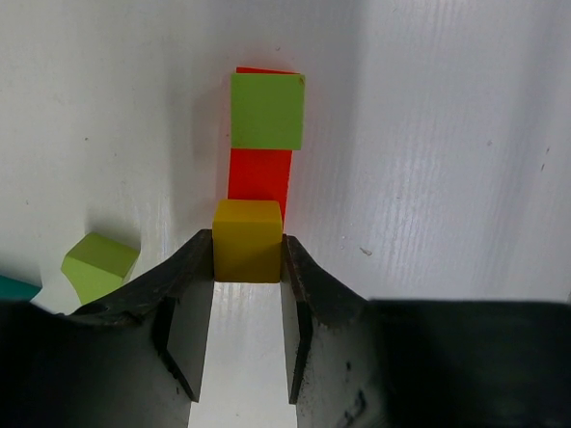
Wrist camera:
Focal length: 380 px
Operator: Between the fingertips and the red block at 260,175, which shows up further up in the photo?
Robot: the red block at 260,175
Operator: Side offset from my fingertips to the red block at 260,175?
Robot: right by 0.005 m
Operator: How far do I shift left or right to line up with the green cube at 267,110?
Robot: right by 0.008 m
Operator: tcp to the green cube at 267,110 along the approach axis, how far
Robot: 0.019 m
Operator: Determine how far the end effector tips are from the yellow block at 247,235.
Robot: 0.016 m
